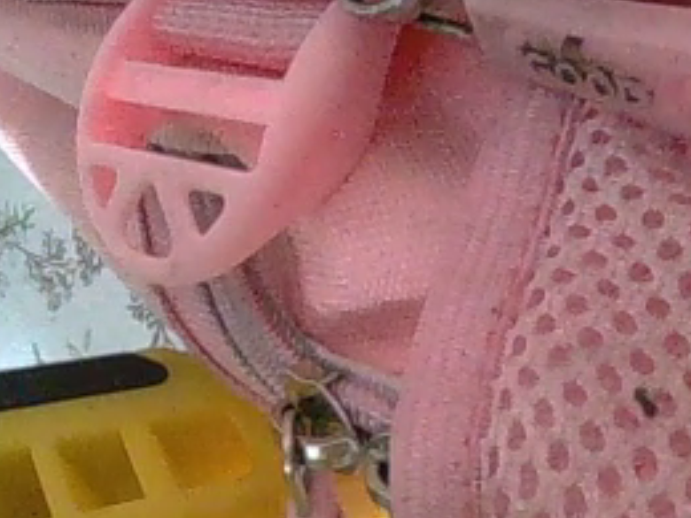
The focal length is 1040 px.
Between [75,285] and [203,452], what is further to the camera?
[75,285]

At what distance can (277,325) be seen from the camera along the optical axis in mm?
106

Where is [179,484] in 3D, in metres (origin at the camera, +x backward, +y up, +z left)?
(-0.120, -0.026, 0.019)

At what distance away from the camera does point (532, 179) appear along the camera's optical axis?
0.08 m

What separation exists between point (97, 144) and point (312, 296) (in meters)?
0.03

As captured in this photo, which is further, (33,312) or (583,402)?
(33,312)

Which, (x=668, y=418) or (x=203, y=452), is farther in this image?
(x=203, y=452)

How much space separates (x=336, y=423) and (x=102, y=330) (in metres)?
0.14

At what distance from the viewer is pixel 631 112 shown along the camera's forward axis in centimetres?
7.6

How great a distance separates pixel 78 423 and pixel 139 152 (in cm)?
3.7

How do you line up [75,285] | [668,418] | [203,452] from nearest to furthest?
[668,418], [203,452], [75,285]

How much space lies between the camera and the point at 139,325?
0.22 meters

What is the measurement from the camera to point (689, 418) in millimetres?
70

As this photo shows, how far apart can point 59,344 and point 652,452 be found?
19.5cm

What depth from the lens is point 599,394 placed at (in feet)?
0.24

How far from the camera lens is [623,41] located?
70mm

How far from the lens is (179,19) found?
10.0 centimetres

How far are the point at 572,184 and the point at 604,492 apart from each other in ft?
0.08

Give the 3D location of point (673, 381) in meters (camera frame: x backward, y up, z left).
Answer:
(-0.071, -0.009, -0.023)

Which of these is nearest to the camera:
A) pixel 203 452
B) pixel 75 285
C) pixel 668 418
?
pixel 668 418

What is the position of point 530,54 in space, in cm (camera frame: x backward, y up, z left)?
(-7.8, 1.5, -1.4)

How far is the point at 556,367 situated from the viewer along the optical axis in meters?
0.08
